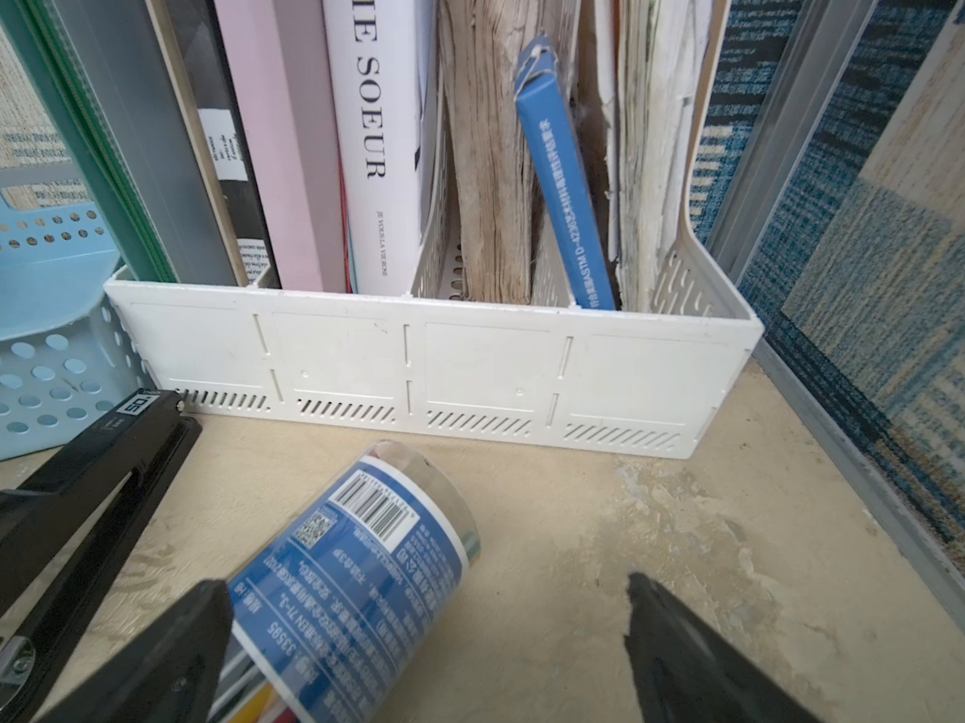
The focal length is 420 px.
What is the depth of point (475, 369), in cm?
22.4
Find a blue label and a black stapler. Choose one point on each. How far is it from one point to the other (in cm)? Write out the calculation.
Blue label: pixel (354, 579), depth ≈ 13.5 cm
Black stapler: pixel (31, 535), depth ≈ 16.3 cm
Difference in the image plane ≈ 13.1 cm
Depth difference = 16.3 - 13.5 = 2.8 cm
Straight-line distance = √(difference in the image plane² + depth difference²) = √(13.1² + 2.8²) = 13.4 cm
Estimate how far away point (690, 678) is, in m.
0.074
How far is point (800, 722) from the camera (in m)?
0.059
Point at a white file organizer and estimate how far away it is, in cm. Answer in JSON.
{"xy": [417, 381], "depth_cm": 23.5}
